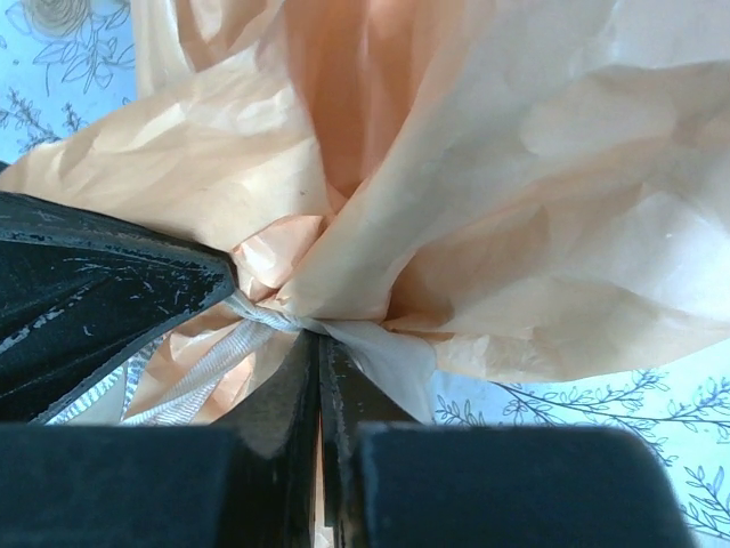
How far back from the lens is pixel x=672, y=303 (cm)? Answer: 13.1 cm
Depth to pixel x=525, y=354, please. (in cm) Answer: 14.7 cm
how far away is pixel x=254, y=348 from the camera in this shot
(in cm) Answer: 14.1 cm
Find out if pixel x=149, y=230 is farther than 8 cm from the camera Answer: yes
Guess how far pixel x=135, y=187 is from the lens. (in cm) Answer: 11.7 cm
Depth reading at pixel x=378, y=121 (cm)? Answer: 14.4 cm
Let me know the depth of pixel x=428, y=323. (in cm) Answer: 14.3 cm
